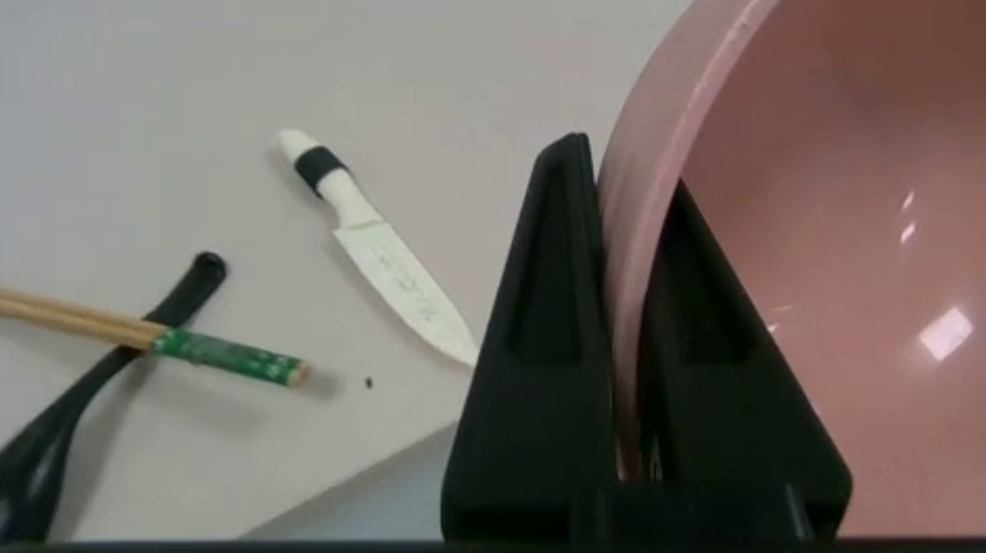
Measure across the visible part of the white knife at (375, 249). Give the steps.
True size ≈ 2.7 cm
Opposite edges: (357, 264), (396, 233)
Apparent size = sqrt((396 - 357)^2 + (264 - 233)^2) = 50 px
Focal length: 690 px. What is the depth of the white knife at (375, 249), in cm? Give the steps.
Distance from the camera = focal length * true size / apparent size = 690 * 2.7 / 50 = 37.3 cm
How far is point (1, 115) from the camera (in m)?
0.473
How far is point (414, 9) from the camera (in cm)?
58.6
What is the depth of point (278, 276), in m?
0.368
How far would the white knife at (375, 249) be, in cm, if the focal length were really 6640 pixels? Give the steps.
Distance from the camera = focal length * true size / apparent size = 6640 * 2.7 / 50 = 358.6 cm
